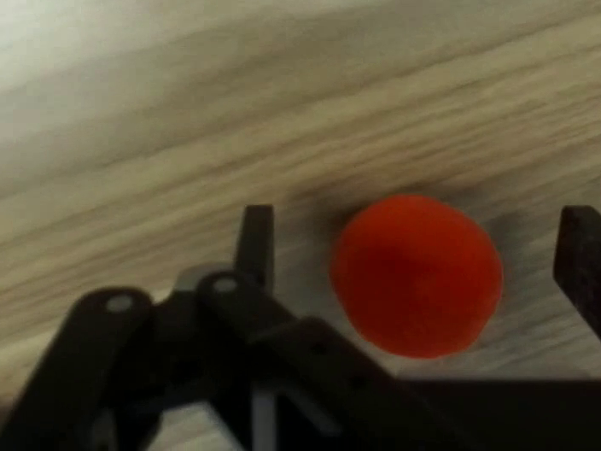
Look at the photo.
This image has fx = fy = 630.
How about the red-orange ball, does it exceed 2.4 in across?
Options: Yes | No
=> No
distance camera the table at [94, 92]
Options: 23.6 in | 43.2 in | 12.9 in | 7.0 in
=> 7.0 in
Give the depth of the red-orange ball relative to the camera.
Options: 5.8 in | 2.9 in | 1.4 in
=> 5.8 in
